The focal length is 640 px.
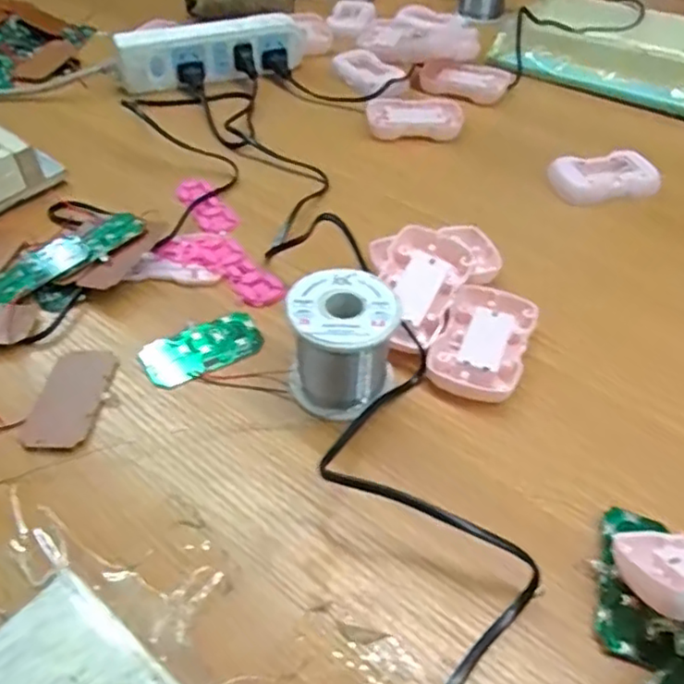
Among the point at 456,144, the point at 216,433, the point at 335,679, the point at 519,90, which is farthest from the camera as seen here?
the point at 519,90

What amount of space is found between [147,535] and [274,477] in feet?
0.23

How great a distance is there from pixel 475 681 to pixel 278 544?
109mm

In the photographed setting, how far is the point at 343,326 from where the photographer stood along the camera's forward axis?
34.1cm

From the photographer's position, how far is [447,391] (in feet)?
1.26

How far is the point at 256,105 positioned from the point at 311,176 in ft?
0.45

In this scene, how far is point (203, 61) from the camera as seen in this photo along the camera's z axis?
26.62 inches

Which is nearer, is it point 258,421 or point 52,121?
point 258,421

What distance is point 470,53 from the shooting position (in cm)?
67.9

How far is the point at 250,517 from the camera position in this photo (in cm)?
33.1

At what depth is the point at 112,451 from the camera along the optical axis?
357mm

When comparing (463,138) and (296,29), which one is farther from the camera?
(296,29)

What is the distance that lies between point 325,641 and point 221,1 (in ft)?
2.48

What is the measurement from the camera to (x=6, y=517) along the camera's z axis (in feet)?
1.10

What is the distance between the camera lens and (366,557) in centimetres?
31.5

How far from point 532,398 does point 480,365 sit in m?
0.04

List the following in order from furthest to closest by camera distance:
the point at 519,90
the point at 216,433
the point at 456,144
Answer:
the point at 519,90 > the point at 456,144 > the point at 216,433

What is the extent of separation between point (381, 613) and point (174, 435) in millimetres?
152

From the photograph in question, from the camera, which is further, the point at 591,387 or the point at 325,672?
the point at 591,387

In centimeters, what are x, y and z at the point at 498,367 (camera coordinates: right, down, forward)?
(9.4, 1.5, 38.8)

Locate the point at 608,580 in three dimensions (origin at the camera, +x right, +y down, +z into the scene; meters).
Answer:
(0.127, 0.113, 0.306)

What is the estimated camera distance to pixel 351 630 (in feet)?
0.96

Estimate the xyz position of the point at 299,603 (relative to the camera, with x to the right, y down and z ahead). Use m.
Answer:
(-0.020, 0.122, 0.300)
